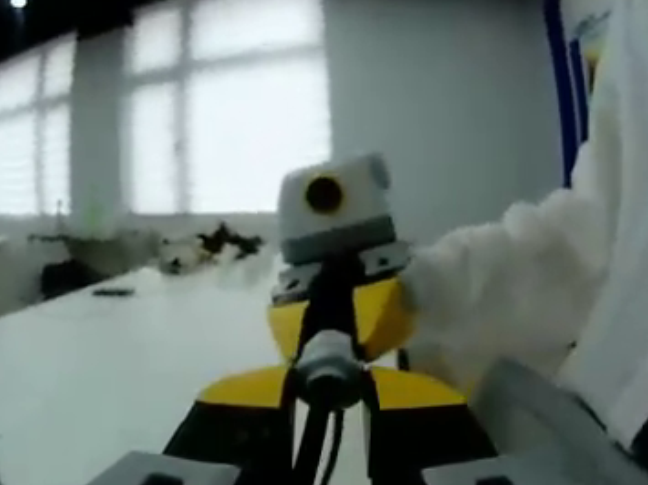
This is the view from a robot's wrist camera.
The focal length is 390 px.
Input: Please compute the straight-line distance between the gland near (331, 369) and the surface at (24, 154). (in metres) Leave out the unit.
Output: 3.75
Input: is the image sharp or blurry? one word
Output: Blurry
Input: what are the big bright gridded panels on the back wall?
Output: windows
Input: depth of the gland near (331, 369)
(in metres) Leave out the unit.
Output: 0.11
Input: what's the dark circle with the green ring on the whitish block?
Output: The ring around the dark circle is yellow, not green.
